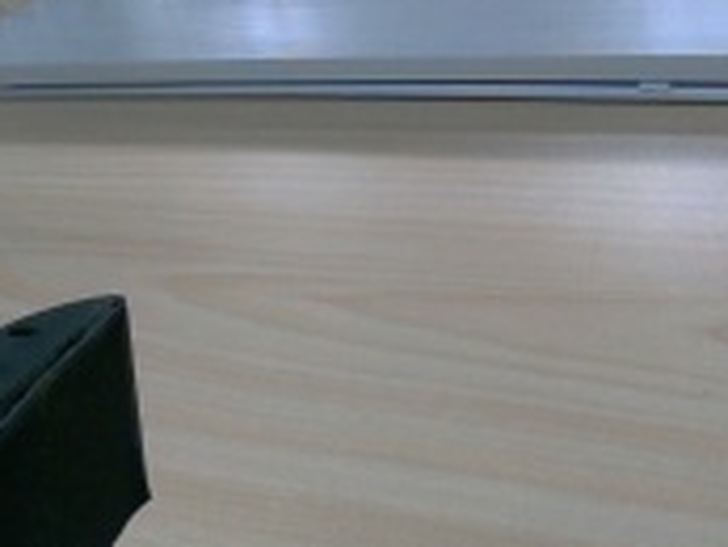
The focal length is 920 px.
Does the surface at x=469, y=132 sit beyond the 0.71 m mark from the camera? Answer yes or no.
no
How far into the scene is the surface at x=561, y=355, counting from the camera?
about 20.9 cm
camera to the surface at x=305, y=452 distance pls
about 20.0 cm
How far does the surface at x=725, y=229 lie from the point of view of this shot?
about 23.6 cm
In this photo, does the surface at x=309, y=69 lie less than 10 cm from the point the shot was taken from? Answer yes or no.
no
